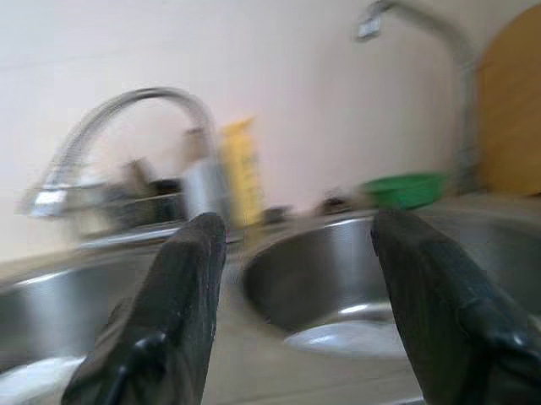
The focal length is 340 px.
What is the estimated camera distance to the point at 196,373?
6.7 centimetres

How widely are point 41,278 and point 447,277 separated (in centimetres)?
60.5

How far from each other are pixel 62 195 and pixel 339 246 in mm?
396

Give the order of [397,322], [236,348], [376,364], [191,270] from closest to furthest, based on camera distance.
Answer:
[191,270] < [397,322] < [376,364] < [236,348]

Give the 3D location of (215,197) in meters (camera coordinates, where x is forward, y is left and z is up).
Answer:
(0.582, 0.094, 0.001)

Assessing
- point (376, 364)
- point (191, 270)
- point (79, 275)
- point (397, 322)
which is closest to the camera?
point (191, 270)

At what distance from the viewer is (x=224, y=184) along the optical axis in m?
0.587

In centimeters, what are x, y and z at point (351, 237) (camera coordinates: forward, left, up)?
(55.9, -13.1, -6.4)

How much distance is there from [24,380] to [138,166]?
33.5cm

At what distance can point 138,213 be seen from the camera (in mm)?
580

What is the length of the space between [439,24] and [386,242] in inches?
22.76

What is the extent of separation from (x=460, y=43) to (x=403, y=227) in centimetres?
60.3

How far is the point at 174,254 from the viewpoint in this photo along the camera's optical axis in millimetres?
70

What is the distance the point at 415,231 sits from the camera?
0.079 m

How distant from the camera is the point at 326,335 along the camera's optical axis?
49.1 cm

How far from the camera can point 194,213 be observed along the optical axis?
59.0 cm

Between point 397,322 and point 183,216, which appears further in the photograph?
point 183,216

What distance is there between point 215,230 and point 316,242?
1.563 feet

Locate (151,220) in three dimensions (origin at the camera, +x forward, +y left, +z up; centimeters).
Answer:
(58.4, 20.3, -3.8)

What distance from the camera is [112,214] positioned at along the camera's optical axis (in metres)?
0.586

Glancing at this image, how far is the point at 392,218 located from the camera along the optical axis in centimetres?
9.2

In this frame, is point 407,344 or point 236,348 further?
point 236,348
